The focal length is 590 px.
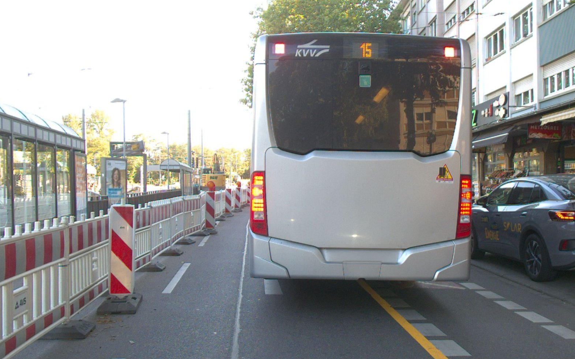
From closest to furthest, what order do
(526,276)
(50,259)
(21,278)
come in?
(21,278)
(50,259)
(526,276)

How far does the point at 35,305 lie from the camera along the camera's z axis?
5.11 metres

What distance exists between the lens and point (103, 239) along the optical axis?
7.34m

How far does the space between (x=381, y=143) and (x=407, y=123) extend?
0.35 meters

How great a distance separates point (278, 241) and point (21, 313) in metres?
2.62

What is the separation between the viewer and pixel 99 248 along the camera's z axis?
711 centimetres

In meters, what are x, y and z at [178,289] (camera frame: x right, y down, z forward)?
(-1.53, 1.47, 8.33)

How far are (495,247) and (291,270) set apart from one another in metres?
5.71

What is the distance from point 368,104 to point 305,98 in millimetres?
694

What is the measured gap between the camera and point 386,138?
6.44 m

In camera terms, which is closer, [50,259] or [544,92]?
[50,259]

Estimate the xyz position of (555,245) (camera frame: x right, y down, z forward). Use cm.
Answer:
(397, 94, 861)

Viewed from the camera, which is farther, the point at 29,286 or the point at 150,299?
the point at 150,299

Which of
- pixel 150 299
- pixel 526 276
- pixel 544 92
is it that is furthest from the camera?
pixel 544 92

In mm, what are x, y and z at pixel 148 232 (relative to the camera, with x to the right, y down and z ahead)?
(-2331, 849, 10065)

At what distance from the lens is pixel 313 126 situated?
6414 mm

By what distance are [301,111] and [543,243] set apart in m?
4.79

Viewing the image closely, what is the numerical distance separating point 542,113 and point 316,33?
14.1 metres

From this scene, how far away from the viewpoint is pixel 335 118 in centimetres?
645

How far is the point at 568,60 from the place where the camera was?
2071 centimetres

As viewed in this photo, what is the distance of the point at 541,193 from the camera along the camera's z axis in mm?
9240

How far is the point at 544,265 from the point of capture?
8822 millimetres

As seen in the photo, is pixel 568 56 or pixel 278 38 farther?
pixel 568 56
